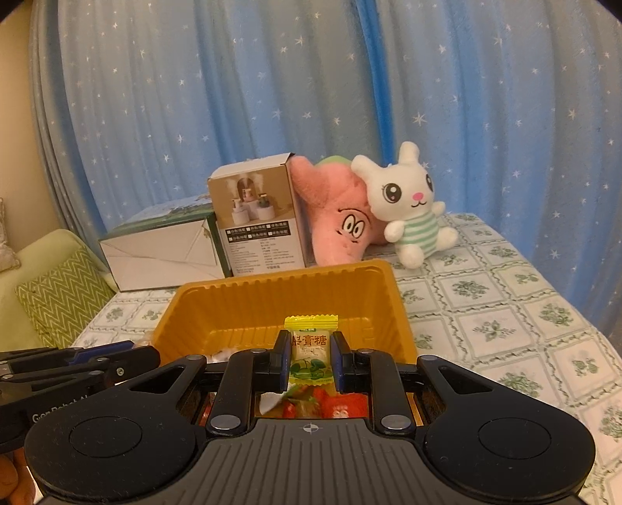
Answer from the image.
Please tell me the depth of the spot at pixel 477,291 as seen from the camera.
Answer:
That's 0.359 metres.
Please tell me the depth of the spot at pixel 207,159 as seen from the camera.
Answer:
That's 0.765 metres.
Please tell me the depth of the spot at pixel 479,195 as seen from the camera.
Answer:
That's 0.607 metres.
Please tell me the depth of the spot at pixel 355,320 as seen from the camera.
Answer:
That's 0.351 metres.
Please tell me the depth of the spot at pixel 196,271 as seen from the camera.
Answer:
That's 0.490 metres.
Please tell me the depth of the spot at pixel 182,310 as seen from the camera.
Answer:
That's 0.341 metres.
